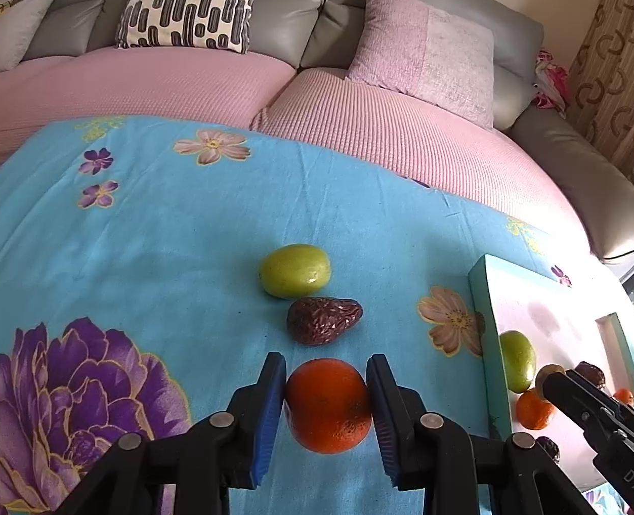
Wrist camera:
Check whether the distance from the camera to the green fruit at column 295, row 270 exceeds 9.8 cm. yes
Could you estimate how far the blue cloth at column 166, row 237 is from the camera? 22.8 cm
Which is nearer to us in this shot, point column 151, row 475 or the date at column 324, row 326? point column 151, row 475
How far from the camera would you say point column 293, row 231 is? 26.7 cm
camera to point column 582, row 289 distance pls 34.6 cm
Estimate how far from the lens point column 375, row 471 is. 15.0 cm
